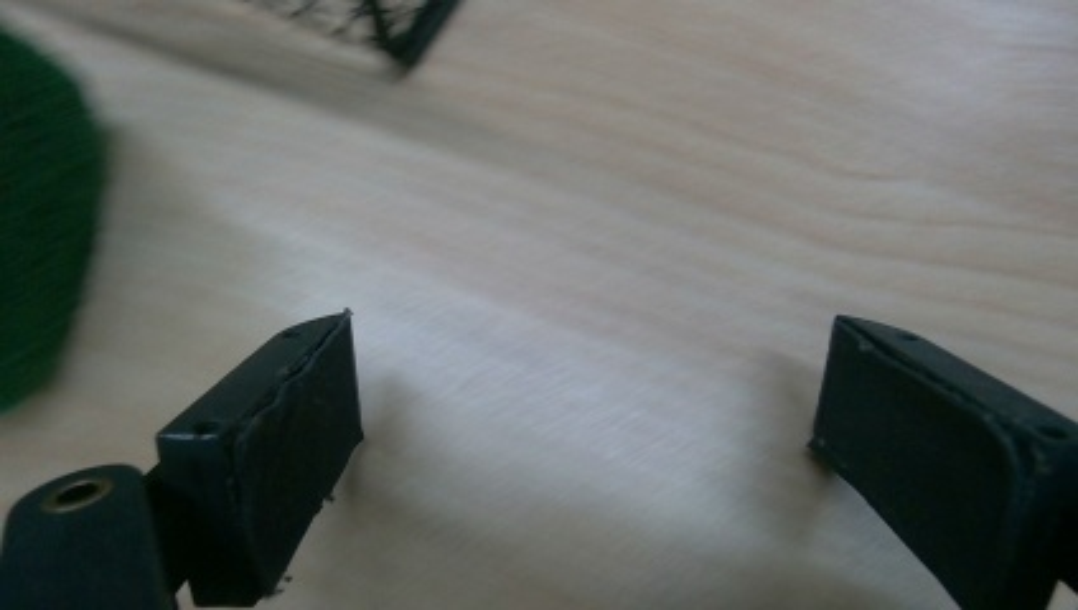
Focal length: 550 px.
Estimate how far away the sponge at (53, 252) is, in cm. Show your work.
Actual span ≈ 6.6 cm
Endpoints: (53, 64), (53, 374)
Span in the image = 374 - 64 = 310 px
Distance from the camera = focal length × actual span / span in the image = 550 × 6.6 / 310 = 11.7 cm
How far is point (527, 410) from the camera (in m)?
0.104
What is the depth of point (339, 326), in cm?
8.3
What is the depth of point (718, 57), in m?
0.133
